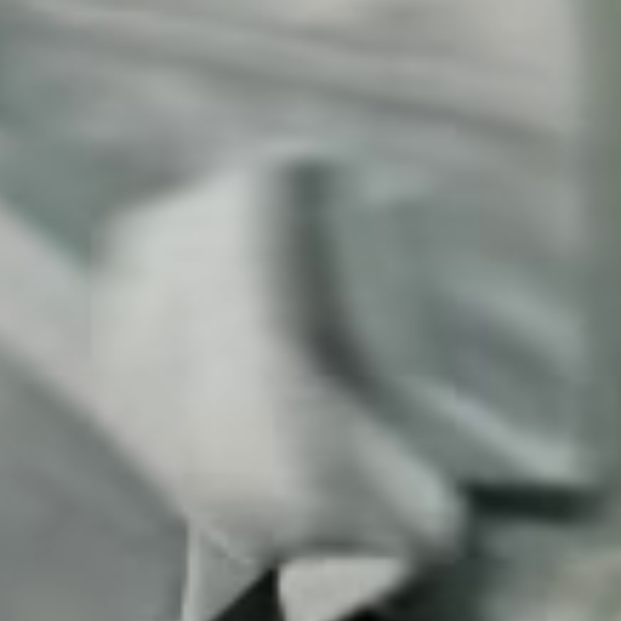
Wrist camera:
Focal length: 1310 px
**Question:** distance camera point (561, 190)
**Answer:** Looks like 0.129 m.

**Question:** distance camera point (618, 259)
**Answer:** Looks like 0.127 m.

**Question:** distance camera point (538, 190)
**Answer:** Looks like 0.130 m.

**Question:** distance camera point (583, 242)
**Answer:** Looks like 0.129 m.

